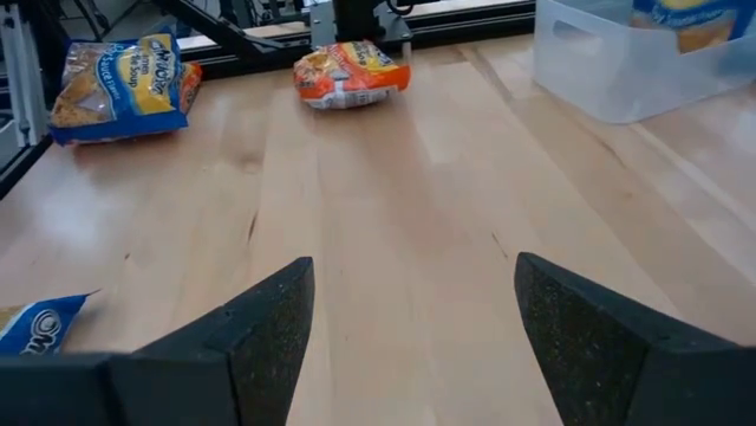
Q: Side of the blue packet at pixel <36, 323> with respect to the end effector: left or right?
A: The answer is left.
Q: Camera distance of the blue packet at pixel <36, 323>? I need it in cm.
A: The blue packet at pixel <36, 323> sits about 19.9 centimetres away.
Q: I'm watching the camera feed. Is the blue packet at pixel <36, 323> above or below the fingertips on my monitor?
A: The blue packet at pixel <36, 323> appears below the fingertips in the image.
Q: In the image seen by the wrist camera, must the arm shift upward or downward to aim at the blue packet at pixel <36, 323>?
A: Down in the wrist-cam view.
